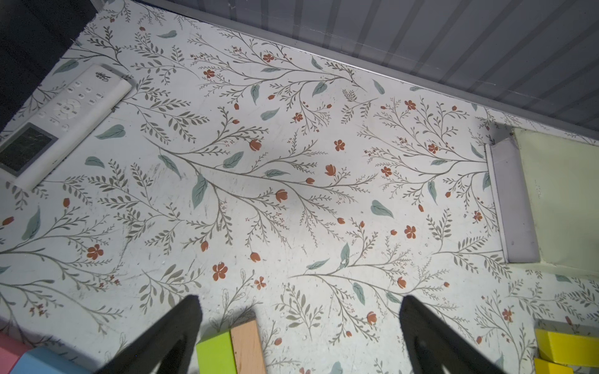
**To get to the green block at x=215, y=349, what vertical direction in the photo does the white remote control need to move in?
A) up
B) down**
B) down

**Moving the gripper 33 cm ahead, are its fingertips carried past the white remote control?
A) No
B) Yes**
B) Yes

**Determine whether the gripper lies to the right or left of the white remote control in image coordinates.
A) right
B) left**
A) right

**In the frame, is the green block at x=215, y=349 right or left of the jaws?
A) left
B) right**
A) left

